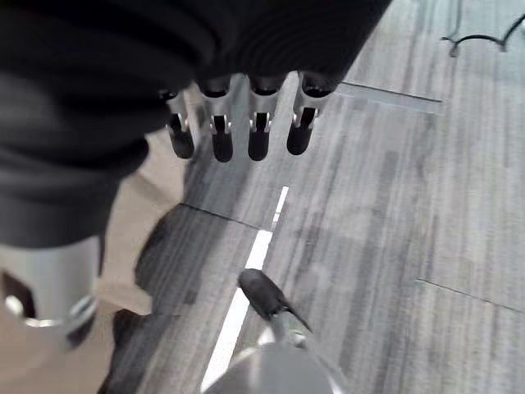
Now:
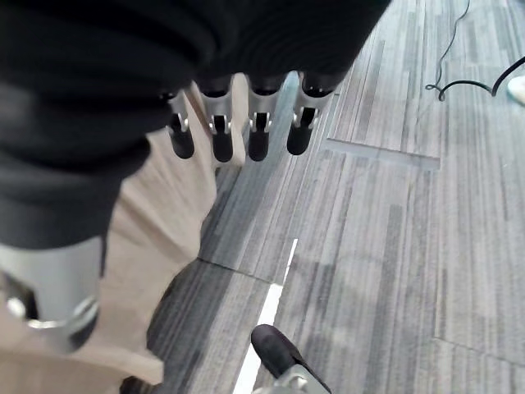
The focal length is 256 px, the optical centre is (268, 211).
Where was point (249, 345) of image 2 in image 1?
[237, 286]
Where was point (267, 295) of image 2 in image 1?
[256, 240]
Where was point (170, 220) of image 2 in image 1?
[155, 166]
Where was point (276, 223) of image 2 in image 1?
[266, 172]
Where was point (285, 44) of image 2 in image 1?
on the gripper
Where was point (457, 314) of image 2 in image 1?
on the gripper
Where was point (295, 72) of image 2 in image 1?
on the gripper
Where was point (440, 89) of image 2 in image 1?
on the gripper
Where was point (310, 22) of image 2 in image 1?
on the gripper
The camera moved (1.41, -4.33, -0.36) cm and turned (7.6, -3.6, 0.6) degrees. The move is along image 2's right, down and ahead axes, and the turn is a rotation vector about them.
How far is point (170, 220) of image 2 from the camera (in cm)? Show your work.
In image 1: (155, 166)
Lens distortion: small
Without the rotation = (155, 166) rotated by (-7.6, 3.6, -0.6) degrees = (175, 202)
Parallax in y = 202 - 220 = -18 px
Pixels from centre = 202 - 211 = -9 px
Depth = (focal length × move down - pixels from centre × move ahead) / parallax = (256 × (-4.33) - (-9) × (-0.36)) / (-18) = (-1108.48 - 3.24) / (-18) = -1111.72 / (-18) = 61.8 cm
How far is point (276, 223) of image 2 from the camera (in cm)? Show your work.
In image 1: (266, 172)
Lens distortion: small
Without the rotation = (266, 172) rotated by (-7.6, 3.6, -0.6) degrees = (282, 206)
Parallax in y = 206 - 223 = -17 px
Pixels from centre = 206 - 211 = -5 px
Depth = (focal length × move down - pixels from centre × move ahead) / parallax = (256 × (-4.33) - (-5) × (-0.36)) / (-17) = (-1108.48 - 1.8) / (-17) = -1110.28 / (-17) = 65.3 cm
